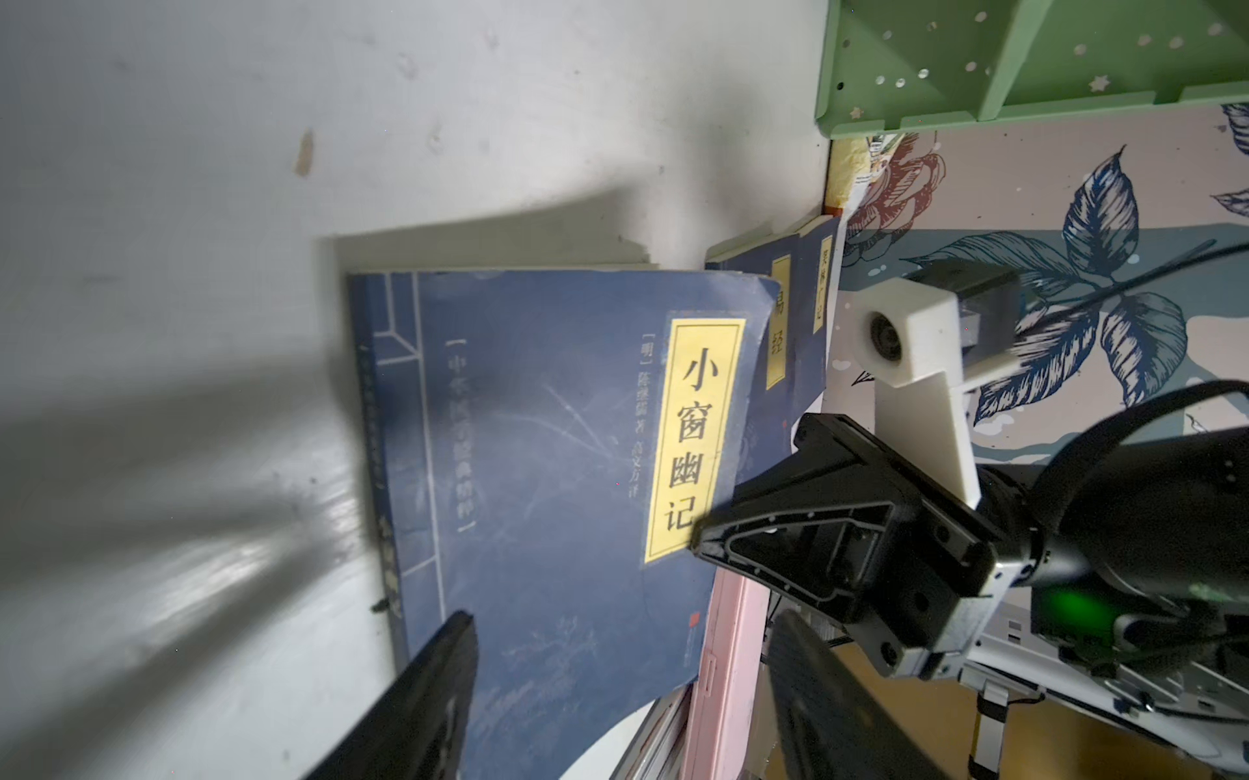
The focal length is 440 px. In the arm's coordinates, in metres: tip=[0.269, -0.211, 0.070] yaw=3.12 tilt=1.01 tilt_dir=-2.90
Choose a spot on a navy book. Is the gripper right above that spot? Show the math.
Navy book: pixel (553, 391)
Going straight down, the gripper lands at: (467, 555)
Error right in the image: about 0.025 m
Error up in the image: about 0.039 m
Image right, in the arm's axes = (cos(yaw), sin(yaw)) = (cos(3.12), sin(3.12)) = (-1.000, 0.022)
Image up, in the arm's axes = (-sin(yaw), cos(yaw)) = (-0.022, -1.000)
Move = error right * image right + error up * image up = 0.025 * (-1.000, 0.022) + 0.039 * (-0.022, -1.000) = (-0.026, -0.038) m
Goal = tip + move = (0.269, -0.211) + (-0.026, -0.038) = (0.243, -0.249) m
Length of the move = sqrt((-0.026)^2 + (-0.038)^2) = 0.046 m
Lined up (within 0.02 m)? 0.046 >= 0.02, so no
